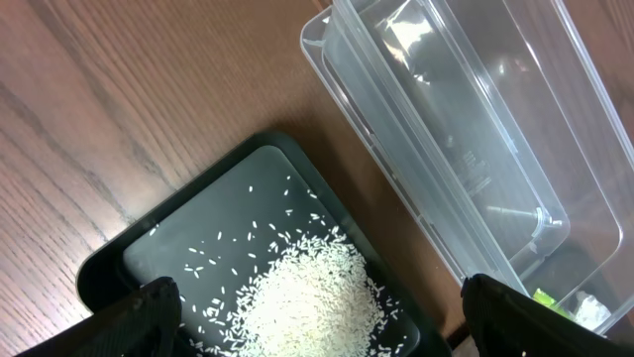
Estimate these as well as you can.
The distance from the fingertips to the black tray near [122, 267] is 9.4 inches.
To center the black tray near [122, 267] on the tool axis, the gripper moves 6.4 inches left and 4.3 inches down.
